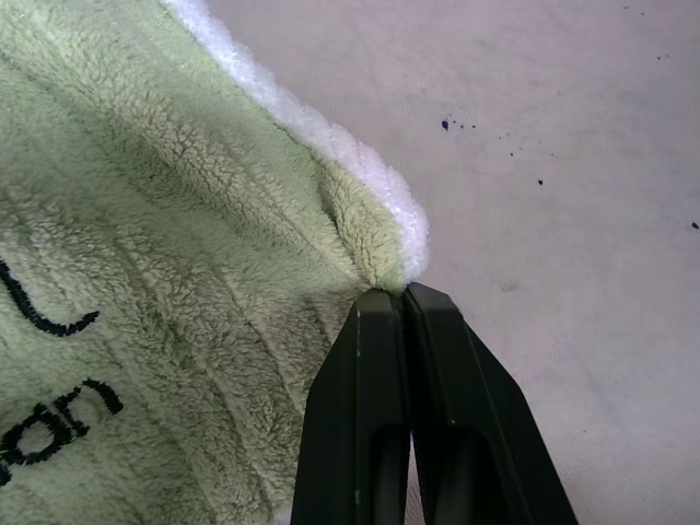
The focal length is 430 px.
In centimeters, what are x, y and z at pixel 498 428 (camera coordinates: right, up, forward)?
(2.1, -2.3, 6.1)

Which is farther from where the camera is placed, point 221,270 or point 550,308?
point 550,308

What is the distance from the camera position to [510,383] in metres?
0.07

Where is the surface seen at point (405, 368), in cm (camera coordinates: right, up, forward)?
(0.9, -1.7, 7.0)

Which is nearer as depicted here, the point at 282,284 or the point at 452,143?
the point at 282,284

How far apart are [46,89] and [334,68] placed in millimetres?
79

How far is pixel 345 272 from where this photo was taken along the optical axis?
0.314 feet

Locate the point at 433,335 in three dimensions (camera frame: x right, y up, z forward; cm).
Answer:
(1.4, -1.2, 7.3)

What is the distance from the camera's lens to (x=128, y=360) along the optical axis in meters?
0.08

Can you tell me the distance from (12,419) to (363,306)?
6.9 centimetres

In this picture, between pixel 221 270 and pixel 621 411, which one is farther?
pixel 621 411

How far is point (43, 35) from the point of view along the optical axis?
0.09 metres

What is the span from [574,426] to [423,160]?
9.6 centimetres

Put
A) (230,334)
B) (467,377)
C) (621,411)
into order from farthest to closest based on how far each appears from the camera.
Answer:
(621,411), (230,334), (467,377)

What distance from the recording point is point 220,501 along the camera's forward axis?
82 millimetres

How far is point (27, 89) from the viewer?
0.09 metres

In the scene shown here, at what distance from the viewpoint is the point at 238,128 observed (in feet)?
0.32

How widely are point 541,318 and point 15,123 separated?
0.15 meters

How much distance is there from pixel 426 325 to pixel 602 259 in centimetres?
10.3

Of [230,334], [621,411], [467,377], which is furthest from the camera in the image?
[621,411]

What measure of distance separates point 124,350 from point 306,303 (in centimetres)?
3.7

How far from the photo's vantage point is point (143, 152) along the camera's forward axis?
91mm

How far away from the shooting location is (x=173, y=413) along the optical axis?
0.276 ft
